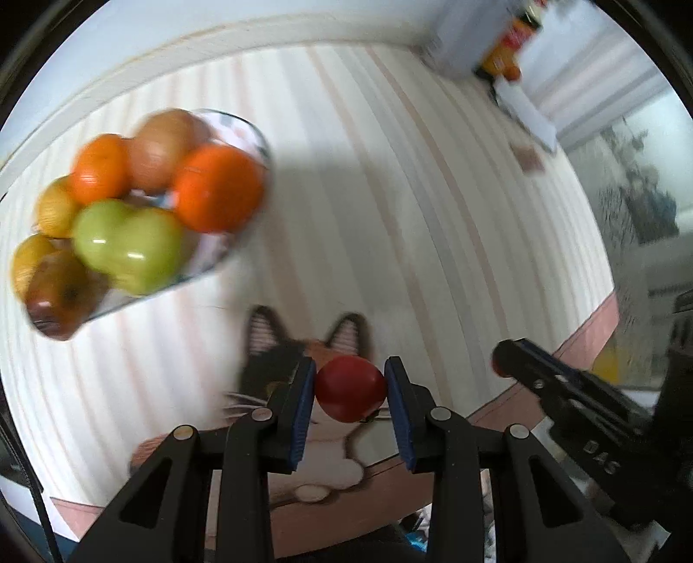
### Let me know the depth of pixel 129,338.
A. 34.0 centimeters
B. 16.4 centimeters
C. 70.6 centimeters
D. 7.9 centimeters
B

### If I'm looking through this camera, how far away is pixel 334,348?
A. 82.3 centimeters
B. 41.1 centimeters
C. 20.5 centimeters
C

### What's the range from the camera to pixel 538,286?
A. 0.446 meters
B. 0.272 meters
B

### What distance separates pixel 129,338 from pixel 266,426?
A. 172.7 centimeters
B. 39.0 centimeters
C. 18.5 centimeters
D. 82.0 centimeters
C

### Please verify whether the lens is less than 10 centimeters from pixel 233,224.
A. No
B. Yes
A

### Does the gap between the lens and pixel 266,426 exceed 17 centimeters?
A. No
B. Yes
A

